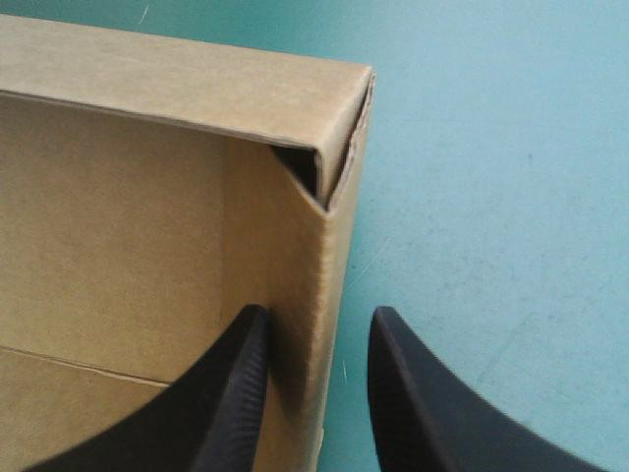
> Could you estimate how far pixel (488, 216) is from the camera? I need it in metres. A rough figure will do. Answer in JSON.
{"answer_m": 0.27}
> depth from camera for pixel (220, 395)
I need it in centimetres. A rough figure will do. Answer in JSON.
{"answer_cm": 8}
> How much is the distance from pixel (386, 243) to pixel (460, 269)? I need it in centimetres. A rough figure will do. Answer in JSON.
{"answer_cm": 4}
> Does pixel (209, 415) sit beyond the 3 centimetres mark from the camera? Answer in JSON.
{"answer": true}
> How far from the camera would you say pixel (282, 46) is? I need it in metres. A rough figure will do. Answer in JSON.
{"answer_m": 0.29}
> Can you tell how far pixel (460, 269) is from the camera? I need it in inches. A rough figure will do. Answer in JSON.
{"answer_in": 10}
